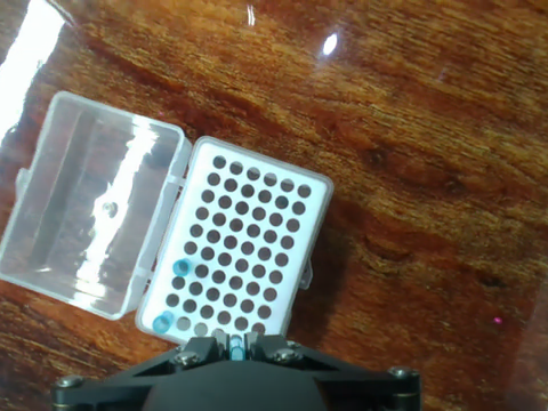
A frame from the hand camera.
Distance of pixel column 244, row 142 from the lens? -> The depth is 14.1 in.
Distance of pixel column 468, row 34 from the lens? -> The depth is 14.7 in.
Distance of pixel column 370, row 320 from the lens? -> The depth is 14.2 in.
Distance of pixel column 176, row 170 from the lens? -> The depth is 12.5 in.
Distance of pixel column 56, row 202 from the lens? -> The depth is 13.6 in.
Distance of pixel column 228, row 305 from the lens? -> The depth is 11.6 in.
